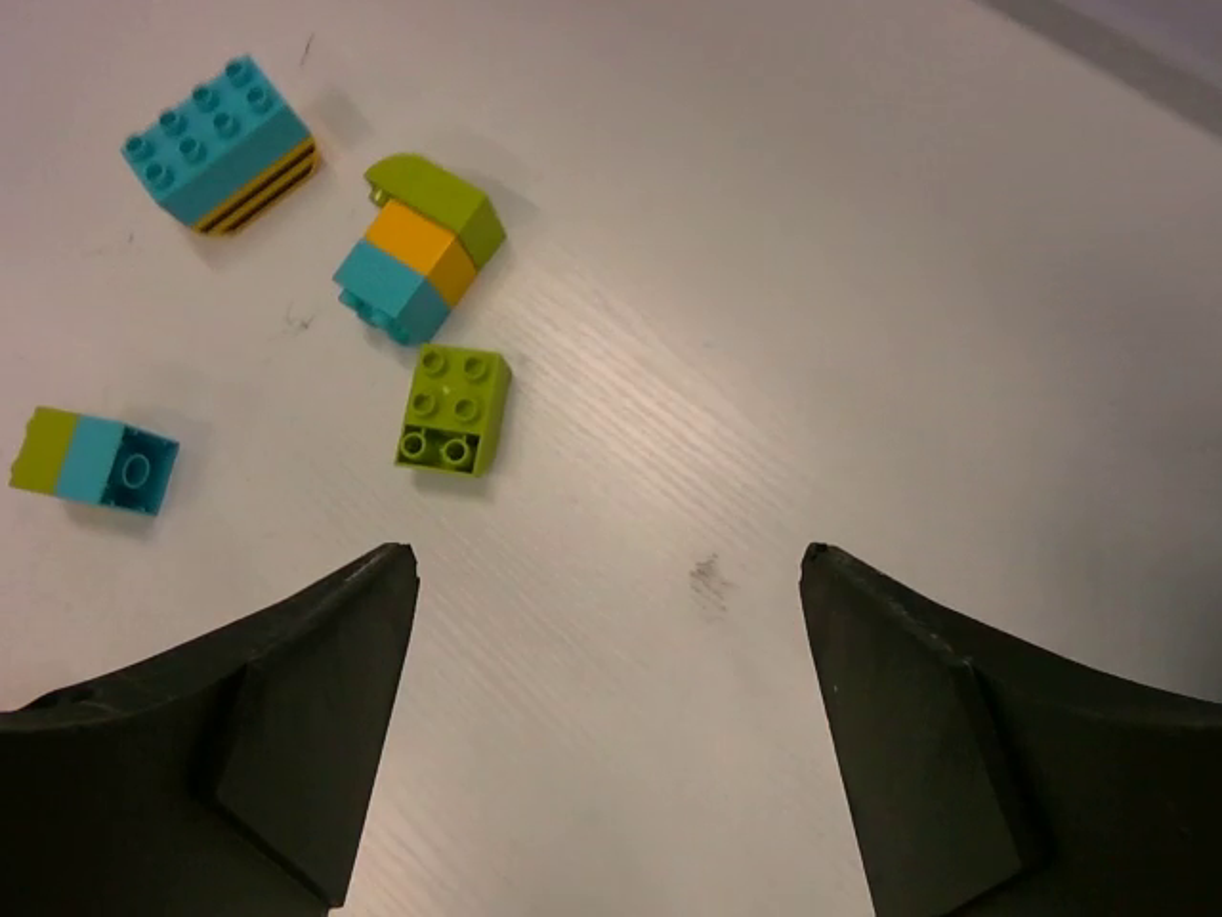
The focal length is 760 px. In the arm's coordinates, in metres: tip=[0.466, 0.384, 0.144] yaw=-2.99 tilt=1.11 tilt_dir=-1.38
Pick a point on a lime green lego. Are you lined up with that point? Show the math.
Lime green lego: pixel (461, 386)
Going straight down, the gripper lands at: (637, 602)
Offset right in the picture ~ -0.062 m
Offset up in the picture ~ 0.076 m
Picture right, in the arm's axes = (cos(yaw), sin(yaw)) = (cos(-2.99), sin(-2.99)) = (-0.989, -0.151)
Picture up, in the arm's axes = (-sin(yaw), cos(yaw)) = (0.151, -0.989)
Move = offset right * picture right + offset up * picture up = -0.062 * (-0.989, -0.151) + 0.076 * (0.151, -0.989) = (0.073, -0.066) m
Goal = tip + move = (0.466, 0.384) + (0.073, -0.066) = (0.539, 0.318) m
Distance to move = sqrt(0.073**2 + (-0.066)**2) = 0.098 m
Lined up (within 0.02 m)? 0.098 >= 0.02, so no
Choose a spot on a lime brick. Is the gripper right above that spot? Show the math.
Lime brick: pixel (48, 430)
Going straight down, the gripper lands at: (637, 602)
Offset right in the picture ~ -0.215 m
Offset up in the picture ~ 0.060 m
Picture right, in the arm's axes = (cos(yaw), sin(yaw)) = (cos(-2.99), sin(-2.99)) = (-0.989, -0.151)
Picture up, in the arm's axes = (-sin(yaw), cos(yaw)) = (0.151, -0.989)
Move = offset right * picture right + offset up * picture up = -0.215 * (-0.989, -0.151) + 0.060 * (0.151, -0.989) = (0.222, -0.027) m
Goal = tip + move = (0.466, 0.384) + (0.222, -0.027) = (0.688, 0.357) m
Distance to move = sqrt(0.222**2 + (-0.027)**2) = 0.224 m
Lined up (within 0.02 m)? 0.224 >= 0.02, so no
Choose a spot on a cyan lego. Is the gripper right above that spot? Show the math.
Cyan lego: pixel (392, 297)
Going straight down, the gripper lands at: (637, 602)
Offset right in the picture ~ -0.086 m
Offset up in the picture ~ 0.106 m
Picture right, in the arm's axes = (cos(yaw), sin(yaw)) = (cos(-2.99), sin(-2.99)) = (-0.989, -0.151)
Picture up, in the arm's axes = (-sin(yaw), cos(yaw)) = (0.151, -0.989)
Move = offset right * picture right + offset up * picture up = -0.086 * (-0.989, -0.151) + 0.106 * (0.151, -0.989) = (0.101, -0.092) m
Goal = tip + move = (0.466, 0.384) + (0.101, -0.092) = (0.567, 0.292) m
Distance to move = sqrt(0.101**2 + (-0.092)**2) = 0.137 m
Lined up (within 0.02 m)? 0.137 >= 0.02, so no
